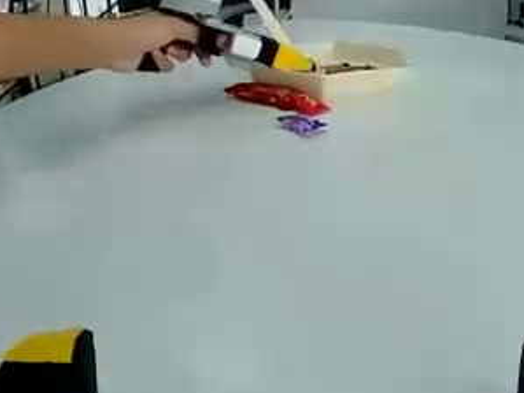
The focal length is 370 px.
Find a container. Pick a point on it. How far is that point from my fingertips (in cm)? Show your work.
Where the fingertips would meet: pixel (331, 324), depth ≈ 12.8 cm
Container: pixel (325, 86), depth ≈ 38.0 cm
Ahead = object depth - fingertip depth = 38.0 - 12.8 = 25.2 cm
Right of the fingertips ≈ 1.4 cm
Down from the fingertips ≈ -14.6 cm
Total distance = sqrt(ahead^2 + right^2 + down^2) = sqrt(25.2^2 + 1.4^2 + (-14.6)^2) = 29.2 cm
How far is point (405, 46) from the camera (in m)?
0.719
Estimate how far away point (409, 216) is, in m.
0.216
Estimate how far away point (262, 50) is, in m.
0.370
